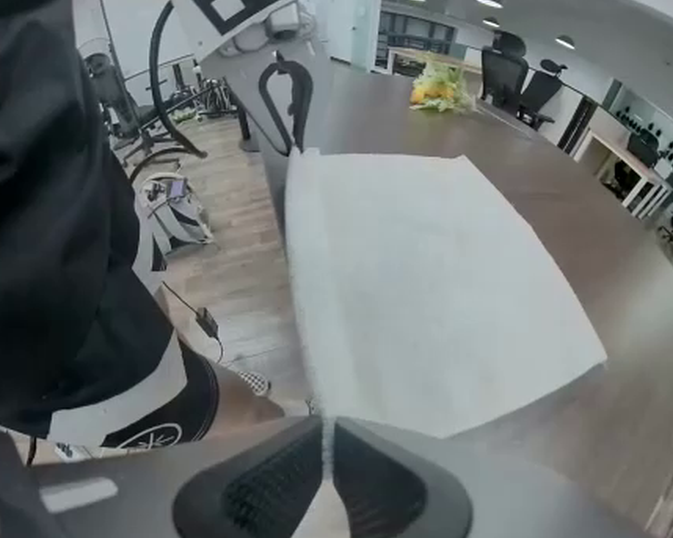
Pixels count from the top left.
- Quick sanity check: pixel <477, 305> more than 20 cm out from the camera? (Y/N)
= N
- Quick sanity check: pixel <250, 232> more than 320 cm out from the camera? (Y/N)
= N
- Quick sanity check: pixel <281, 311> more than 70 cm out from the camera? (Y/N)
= Y
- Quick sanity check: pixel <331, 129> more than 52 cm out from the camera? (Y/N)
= N
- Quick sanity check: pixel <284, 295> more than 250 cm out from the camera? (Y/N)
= N
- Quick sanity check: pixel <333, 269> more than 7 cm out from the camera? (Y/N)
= Y
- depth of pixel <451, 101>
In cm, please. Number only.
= 48.2
